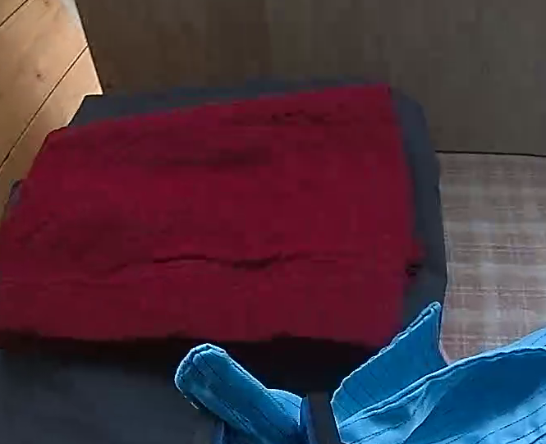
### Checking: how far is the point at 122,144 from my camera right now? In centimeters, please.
23.4 cm

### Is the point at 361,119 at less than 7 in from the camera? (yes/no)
No

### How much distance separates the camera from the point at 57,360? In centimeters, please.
19.3 cm

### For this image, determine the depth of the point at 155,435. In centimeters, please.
17.1 cm

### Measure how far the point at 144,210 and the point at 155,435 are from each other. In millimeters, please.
92 mm

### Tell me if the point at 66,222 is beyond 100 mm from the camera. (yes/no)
Yes

